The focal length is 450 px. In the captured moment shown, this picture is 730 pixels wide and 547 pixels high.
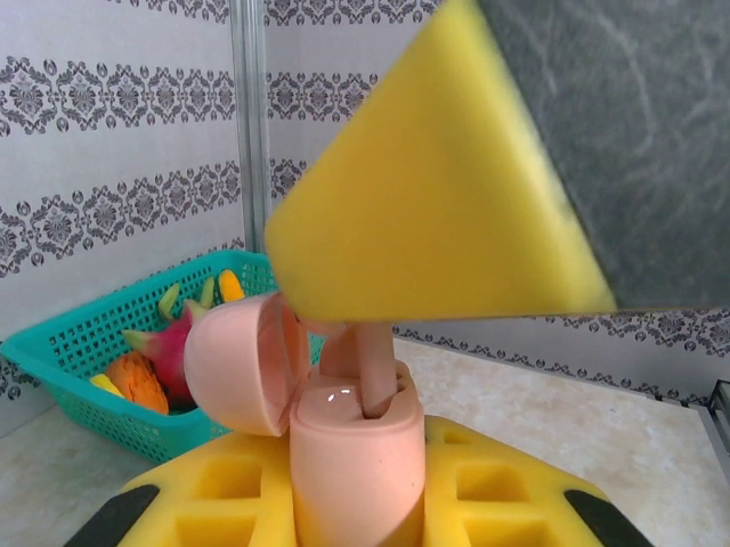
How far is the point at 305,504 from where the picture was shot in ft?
0.198

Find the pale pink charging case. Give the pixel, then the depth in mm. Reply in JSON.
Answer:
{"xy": [347, 449], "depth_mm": 58}

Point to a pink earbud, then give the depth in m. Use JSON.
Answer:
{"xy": [372, 370], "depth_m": 0.068}

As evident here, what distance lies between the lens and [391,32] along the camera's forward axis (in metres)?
0.616

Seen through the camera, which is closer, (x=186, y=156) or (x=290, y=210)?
(x=290, y=210)

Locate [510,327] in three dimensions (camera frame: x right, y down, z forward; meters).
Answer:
(0.237, 0.078, 0.693)

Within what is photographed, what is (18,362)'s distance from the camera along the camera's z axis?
41.7 centimetres

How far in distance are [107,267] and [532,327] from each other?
597 mm

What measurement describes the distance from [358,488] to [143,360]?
53.5 centimetres

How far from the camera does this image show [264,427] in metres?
0.065

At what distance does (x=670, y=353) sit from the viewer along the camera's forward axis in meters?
0.611

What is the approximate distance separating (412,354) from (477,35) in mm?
621

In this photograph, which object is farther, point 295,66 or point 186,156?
point 295,66

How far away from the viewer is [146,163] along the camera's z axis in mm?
584

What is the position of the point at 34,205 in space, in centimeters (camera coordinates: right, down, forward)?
(-33.8, -7.5, 46.5)

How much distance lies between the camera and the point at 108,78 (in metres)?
0.515

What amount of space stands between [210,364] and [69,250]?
0.542 meters

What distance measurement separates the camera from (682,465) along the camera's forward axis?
1.512ft

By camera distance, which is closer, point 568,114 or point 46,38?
point 568,114
